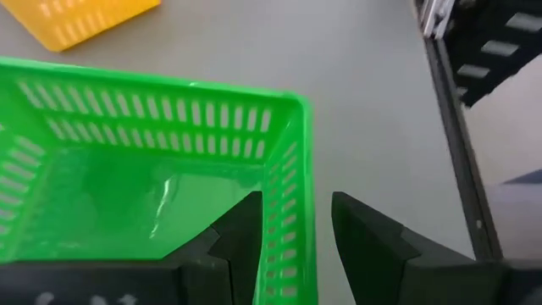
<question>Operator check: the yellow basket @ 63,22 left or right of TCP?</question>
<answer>Left.</answer>
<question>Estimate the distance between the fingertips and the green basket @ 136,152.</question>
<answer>11 cm.</answer>
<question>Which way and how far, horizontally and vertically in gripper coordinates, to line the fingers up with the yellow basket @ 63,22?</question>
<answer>Left: 14 cm, up: 8 cm.</answer>
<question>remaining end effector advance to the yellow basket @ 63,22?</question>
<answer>9 cm.</answer>
